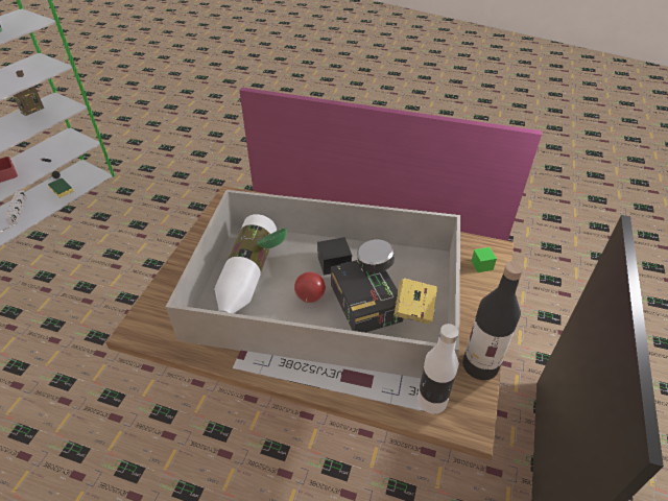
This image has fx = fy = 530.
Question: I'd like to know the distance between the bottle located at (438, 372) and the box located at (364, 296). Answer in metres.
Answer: 0.28

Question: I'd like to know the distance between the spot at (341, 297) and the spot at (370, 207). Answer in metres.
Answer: 0.25

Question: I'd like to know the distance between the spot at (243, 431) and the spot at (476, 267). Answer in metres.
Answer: 0.90

